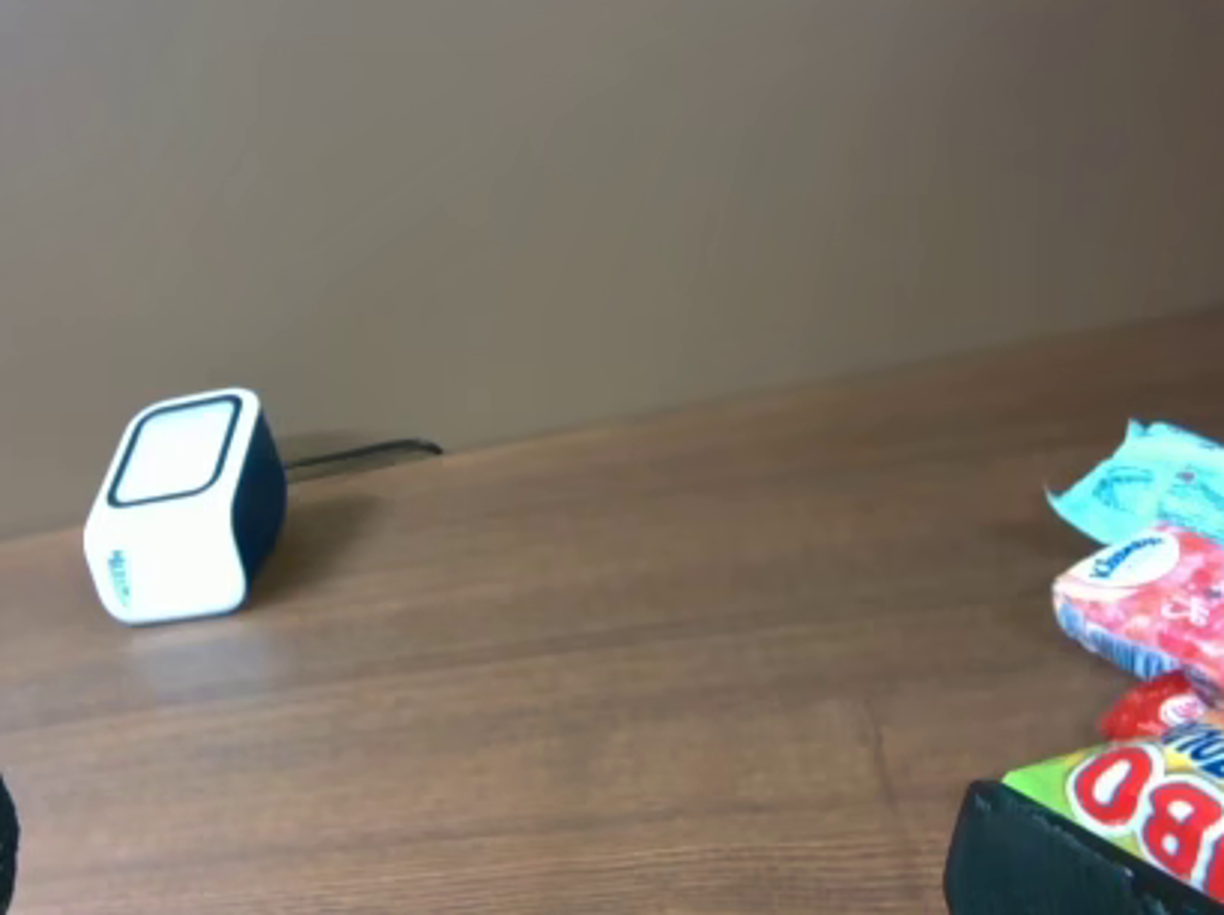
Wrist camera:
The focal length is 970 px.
Input: What's the white barcode scanner at column 187, row 512's width? Report lengths in metres. Leave out the unit.
Output: 0.115
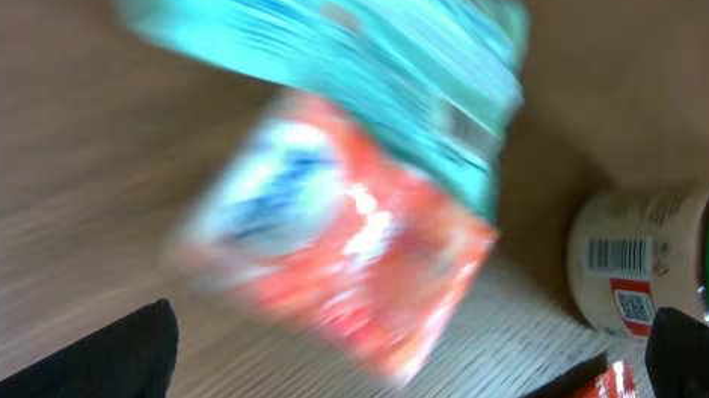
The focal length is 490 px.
Input: What's the red pouch at column 328, row 235's width? Report lengths in metres. Leave out the unit.
Output: 0.053
